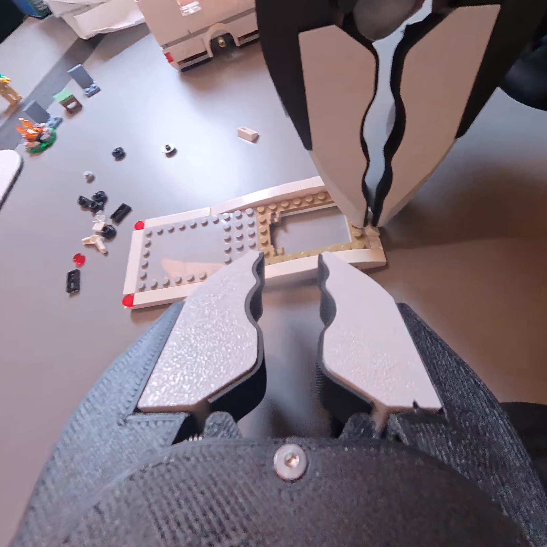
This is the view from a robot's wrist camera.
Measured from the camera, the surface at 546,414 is 10.0 cm away.
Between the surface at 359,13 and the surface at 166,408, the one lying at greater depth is the surface at 359,13.
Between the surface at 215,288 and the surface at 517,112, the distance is 22.8 cm.
